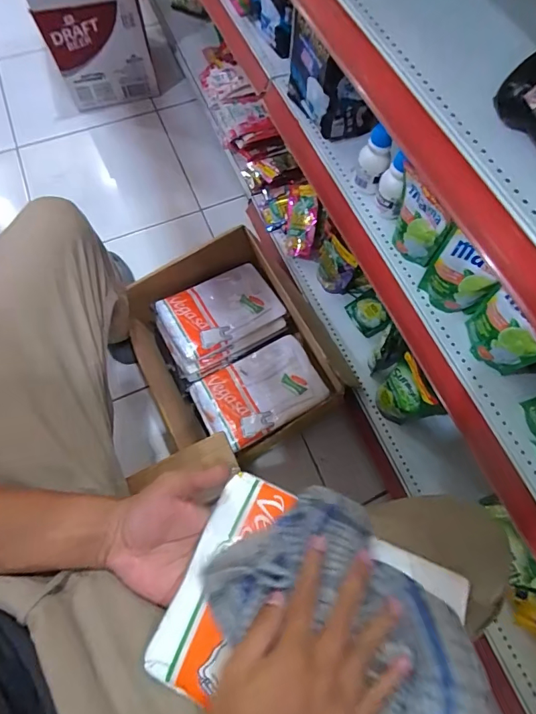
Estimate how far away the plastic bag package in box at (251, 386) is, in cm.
82.1
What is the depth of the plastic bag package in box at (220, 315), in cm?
87.5
